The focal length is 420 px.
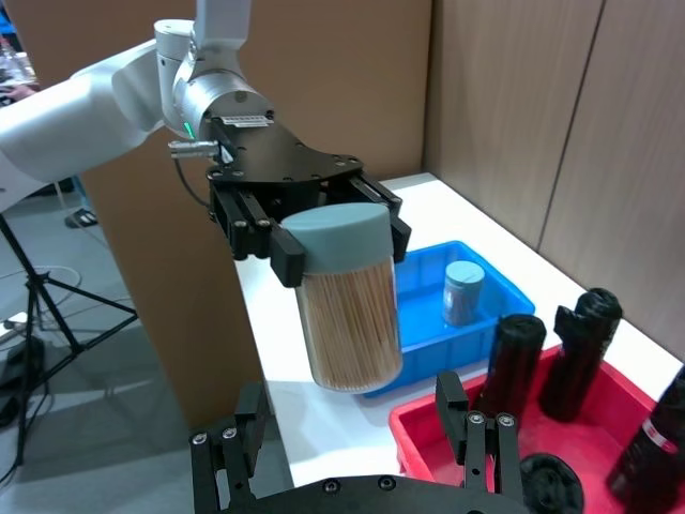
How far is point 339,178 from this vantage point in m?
0.24

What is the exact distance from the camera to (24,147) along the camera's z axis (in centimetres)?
35.5

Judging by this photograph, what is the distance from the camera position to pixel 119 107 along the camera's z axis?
0.35m

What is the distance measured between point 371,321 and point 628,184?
0.53m

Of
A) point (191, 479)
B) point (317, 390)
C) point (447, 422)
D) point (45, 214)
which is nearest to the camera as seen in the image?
point (447, 422)

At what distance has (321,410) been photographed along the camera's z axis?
496 mm

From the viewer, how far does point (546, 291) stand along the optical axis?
25.83 inches

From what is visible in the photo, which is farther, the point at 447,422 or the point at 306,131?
the point at 306,131

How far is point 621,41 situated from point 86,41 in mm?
767

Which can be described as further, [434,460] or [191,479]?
[191,479]

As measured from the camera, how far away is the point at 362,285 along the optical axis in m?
0.18

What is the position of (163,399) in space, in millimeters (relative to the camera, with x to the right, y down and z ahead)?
(-540, 434, 1276)

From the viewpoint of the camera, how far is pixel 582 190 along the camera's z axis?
0.62 m

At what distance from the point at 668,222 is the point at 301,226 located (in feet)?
1.75

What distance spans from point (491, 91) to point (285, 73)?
0.39 metres

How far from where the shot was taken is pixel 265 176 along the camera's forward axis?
0.22 metres

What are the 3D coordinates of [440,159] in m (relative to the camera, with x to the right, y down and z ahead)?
(0.230, -0.227, 0.970)

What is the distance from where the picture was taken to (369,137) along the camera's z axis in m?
0.95

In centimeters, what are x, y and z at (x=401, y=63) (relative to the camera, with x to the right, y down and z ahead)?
(13.0, -40.9, 88.7)

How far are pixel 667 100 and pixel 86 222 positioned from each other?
2.43m

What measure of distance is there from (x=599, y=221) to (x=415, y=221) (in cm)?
33.0

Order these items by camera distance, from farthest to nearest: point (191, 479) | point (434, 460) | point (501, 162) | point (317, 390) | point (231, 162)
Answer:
point (191, 479) > point (501, 162) > point (317, 390) > point (434, 460) > point (231, 162)

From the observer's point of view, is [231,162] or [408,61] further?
[408,61]
